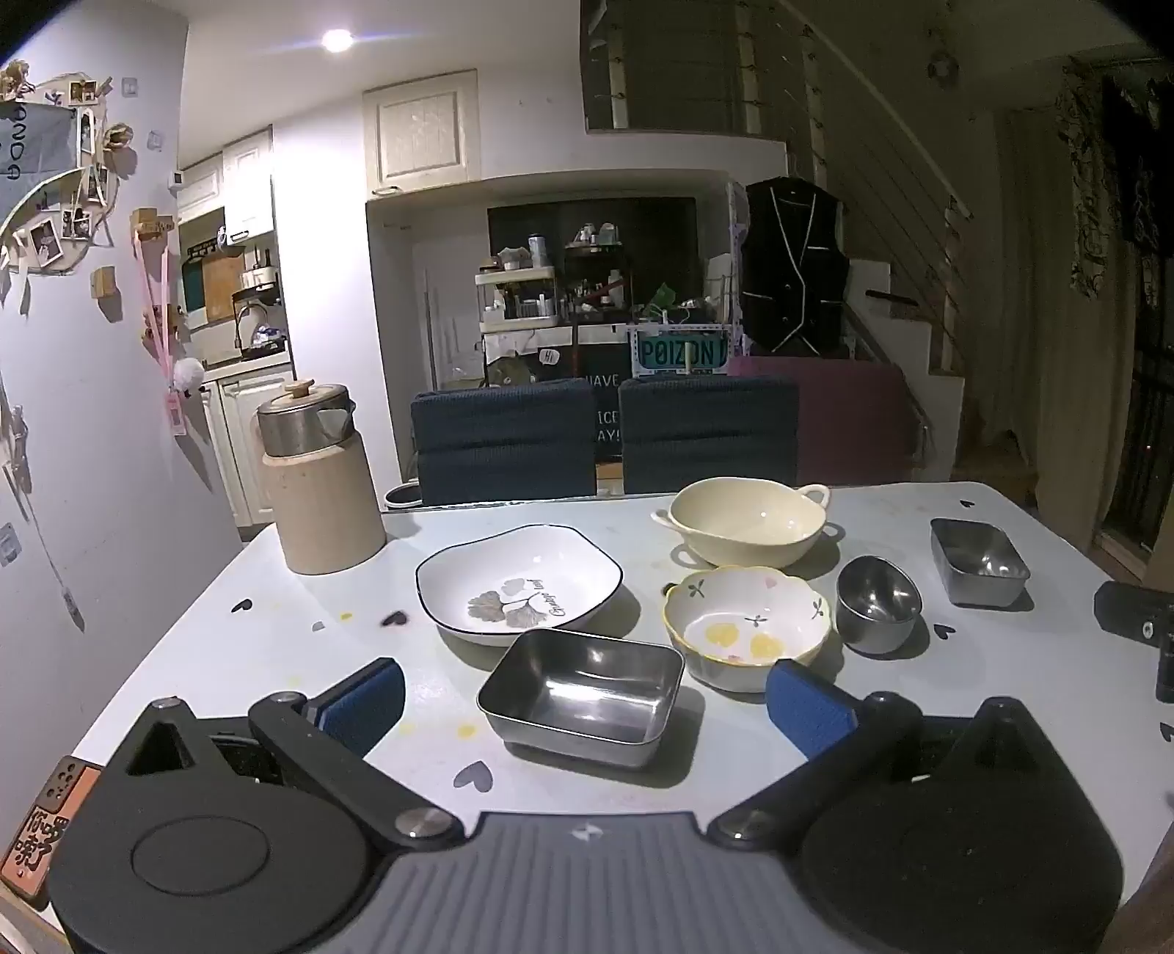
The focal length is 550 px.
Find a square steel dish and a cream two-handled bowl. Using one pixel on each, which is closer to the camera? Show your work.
Square steel dish: at (569, 693), depth ≈ 43.7 cm
Cream two-handled bowl: at (735, 521), depth ≈ 68.6 cm
Comparison: 43.7 < 68.6
Closer to the camera: square steel dish
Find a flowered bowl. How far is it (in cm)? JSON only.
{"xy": [735, 621], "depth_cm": 50.7}
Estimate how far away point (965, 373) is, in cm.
225.6
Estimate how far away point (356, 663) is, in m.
0.48
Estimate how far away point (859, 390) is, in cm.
192.6
